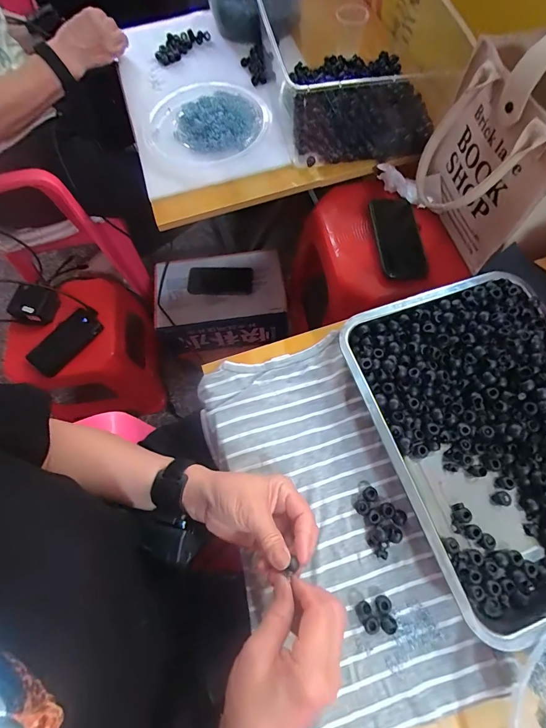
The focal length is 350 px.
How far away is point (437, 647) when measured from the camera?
339mm

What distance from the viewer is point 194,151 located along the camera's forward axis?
0.65 metres

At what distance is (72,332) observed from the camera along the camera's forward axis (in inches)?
29.90

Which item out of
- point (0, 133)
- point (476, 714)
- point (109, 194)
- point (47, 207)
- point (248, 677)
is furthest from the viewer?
point (109, 194)

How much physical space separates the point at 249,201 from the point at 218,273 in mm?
315

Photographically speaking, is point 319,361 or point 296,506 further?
point 319,361

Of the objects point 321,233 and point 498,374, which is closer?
point 498,374

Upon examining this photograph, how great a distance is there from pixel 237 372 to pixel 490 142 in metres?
0.46

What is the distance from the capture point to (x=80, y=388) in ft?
2.58

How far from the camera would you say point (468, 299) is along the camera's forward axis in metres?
0.42

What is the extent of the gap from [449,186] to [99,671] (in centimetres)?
79.3

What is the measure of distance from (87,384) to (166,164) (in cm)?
48.9

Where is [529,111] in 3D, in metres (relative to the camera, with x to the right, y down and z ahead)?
(0.301, -0.297, 0.413)

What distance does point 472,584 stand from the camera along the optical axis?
34.3 centimetres

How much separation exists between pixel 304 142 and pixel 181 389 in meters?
0.68

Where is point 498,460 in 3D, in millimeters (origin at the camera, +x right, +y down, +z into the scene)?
(247, 106, 386)

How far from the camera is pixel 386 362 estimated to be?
0.41m

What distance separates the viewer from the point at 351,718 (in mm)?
322

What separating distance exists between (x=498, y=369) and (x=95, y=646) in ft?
1.70

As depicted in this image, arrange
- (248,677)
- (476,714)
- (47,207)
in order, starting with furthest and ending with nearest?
(47,207) → (476,714) → (248,677)

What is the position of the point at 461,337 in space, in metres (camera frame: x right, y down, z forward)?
(0.224, -0.032, 0.419)

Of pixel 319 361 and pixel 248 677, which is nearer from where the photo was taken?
pixel 248 677

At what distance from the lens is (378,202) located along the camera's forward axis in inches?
25.86
